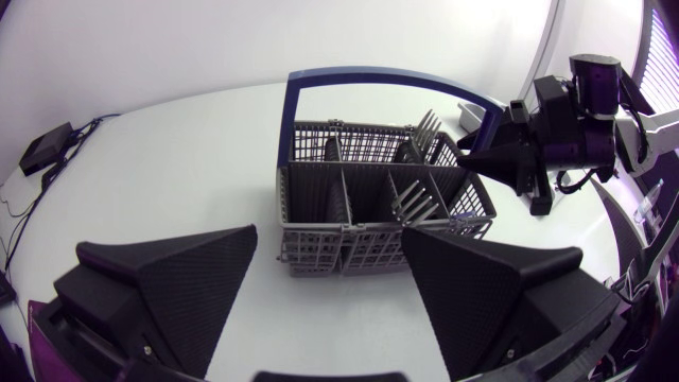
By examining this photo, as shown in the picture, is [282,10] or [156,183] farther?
[282,10]

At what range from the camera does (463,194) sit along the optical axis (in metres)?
0.263

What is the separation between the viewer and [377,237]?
0.675ft

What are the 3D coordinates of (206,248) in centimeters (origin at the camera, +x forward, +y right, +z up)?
(6.5, -3.8, -2.3)

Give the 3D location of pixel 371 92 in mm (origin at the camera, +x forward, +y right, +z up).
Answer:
(641, 119, 225)

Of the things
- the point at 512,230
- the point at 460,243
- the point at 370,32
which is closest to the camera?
the point at 460,243

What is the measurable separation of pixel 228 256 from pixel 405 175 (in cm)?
21.7

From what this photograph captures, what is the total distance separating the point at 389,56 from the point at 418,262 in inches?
29.81

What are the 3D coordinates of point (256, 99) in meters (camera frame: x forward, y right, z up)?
(0.556, -0.181, 0.183)

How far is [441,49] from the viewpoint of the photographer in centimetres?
73.7

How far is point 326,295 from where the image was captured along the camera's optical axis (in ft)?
0.825

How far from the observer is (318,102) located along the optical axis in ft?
1.861

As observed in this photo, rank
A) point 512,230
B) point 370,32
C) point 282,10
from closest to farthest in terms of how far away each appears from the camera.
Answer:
point 512,230
point 282,10
point 370,32

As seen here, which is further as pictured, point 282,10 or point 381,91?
point 381,91

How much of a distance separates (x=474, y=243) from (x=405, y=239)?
4.0cm

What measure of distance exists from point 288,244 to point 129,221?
28.6 cm

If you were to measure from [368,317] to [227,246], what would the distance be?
0.737 ft

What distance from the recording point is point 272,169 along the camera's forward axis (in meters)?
0.387

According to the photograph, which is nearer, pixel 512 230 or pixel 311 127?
pixel 311 127

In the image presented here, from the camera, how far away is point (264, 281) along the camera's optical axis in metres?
0.255

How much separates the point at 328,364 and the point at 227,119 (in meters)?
0.484

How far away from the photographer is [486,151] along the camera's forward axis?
21.0 cm

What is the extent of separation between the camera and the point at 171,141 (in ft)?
1.361
